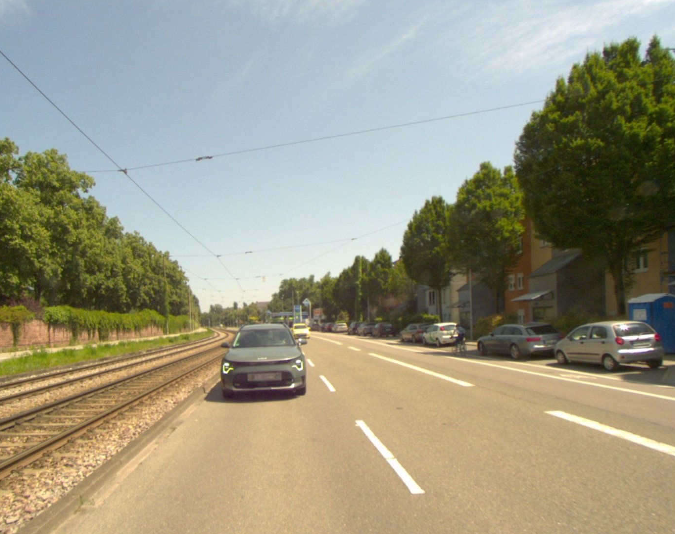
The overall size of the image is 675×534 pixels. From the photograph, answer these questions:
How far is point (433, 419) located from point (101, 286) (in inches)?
1965

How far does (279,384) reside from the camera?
8.52m

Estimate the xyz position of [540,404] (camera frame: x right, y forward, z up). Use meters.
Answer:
(3.70, 8.69, -2.61)

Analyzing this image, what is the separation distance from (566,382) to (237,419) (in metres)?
9.44

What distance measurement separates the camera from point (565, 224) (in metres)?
21.9

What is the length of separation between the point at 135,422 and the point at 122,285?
1754 inches

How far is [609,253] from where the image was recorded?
2284 cm

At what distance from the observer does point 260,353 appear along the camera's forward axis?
9.33 meters

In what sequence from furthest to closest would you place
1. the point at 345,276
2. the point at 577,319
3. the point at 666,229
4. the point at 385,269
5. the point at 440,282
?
the point at 345,276 → the point at 385,269 → the point at 440,282 → the point at 577,319 → the point at 666,229

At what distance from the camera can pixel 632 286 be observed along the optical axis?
22582mm

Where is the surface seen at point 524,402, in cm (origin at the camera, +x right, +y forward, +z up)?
(348, 885, -262)

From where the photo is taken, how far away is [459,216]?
33.7 m

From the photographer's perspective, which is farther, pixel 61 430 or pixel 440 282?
pixel 440 282

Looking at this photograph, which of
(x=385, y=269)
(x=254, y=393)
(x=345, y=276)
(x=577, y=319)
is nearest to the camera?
(x=254, y=393)

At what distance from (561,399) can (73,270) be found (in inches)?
1572

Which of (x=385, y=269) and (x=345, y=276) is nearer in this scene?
(x=385, y=269)

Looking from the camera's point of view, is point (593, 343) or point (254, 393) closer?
point (254, 393)

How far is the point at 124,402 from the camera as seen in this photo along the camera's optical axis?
955 centimetres

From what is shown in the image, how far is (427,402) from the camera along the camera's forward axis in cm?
893

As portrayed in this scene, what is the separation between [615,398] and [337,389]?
5757 millimetres

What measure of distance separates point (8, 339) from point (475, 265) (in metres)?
29.5

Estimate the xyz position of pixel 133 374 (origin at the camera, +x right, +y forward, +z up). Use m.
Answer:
(-7.34, 14.66, -3.82)

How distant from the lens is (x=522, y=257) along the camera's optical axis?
33.6 meters
